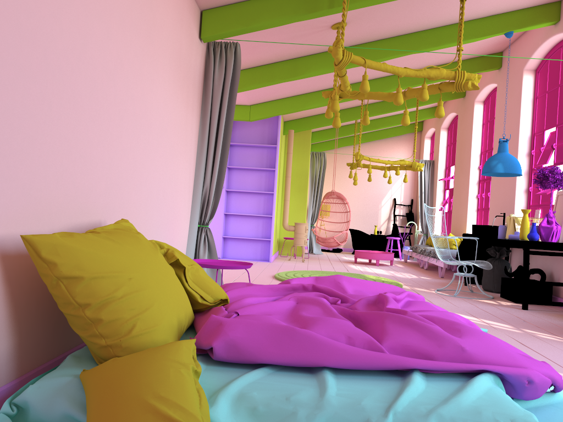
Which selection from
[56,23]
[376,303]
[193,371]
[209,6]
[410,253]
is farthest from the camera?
[410,253]

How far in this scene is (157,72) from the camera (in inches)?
147

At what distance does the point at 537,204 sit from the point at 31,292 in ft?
23.9

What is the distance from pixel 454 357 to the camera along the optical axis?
7.25 ft

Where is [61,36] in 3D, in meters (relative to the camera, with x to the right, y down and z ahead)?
(-1.05, -0.86, 2.32)

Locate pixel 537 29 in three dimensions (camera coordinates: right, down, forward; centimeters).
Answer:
(387, -284, 738)

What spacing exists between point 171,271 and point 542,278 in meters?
5.54

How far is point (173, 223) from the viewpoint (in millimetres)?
4447

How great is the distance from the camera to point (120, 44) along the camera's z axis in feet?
9.89

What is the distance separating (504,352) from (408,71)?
129 inches

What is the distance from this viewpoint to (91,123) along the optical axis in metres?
2.69

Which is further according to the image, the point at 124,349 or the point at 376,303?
the point at 376,303

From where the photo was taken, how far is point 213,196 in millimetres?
5156

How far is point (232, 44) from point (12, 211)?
3.79 m

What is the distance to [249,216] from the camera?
9986mm

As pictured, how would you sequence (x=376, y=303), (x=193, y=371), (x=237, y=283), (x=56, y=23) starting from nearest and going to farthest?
1. (x=193, y=371)
2. (x=56, y=23)
3. (x=376, y=303)
4. (x=237, y=283)

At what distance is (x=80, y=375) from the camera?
74.8 inches

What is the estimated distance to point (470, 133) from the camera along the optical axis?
1024 cm

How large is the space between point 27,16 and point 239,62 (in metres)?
3.35

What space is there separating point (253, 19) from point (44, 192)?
3.33 meters

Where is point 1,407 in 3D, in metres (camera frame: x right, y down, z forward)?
(-1.05, 0.72, 1.83)

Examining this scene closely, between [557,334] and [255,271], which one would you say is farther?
[255,271]

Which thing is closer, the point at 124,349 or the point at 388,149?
the point at 124,349
